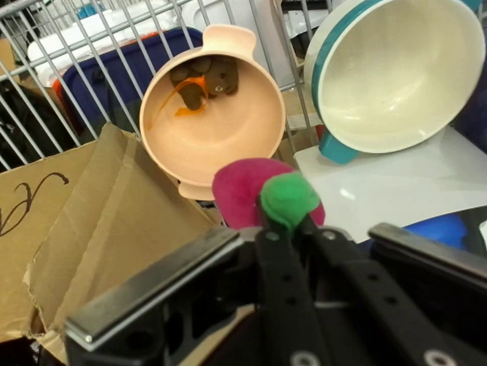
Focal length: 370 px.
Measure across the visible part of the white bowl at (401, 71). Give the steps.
Physical size ≈ 12.9 cm
Edges: (311, 89), (485, 50)
Size in pixels = √((485 − 311)² + (89 − 50)²) = 178 px
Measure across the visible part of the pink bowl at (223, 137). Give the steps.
Physical size ≈ 11.5 cm
Edges: (151, 158), (266, 71)
Size in pixels = √((266 − 151)² + (158 − 71)²) = 144 px
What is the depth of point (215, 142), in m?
0.36
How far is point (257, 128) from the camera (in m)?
0.33
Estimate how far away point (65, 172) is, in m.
0.32
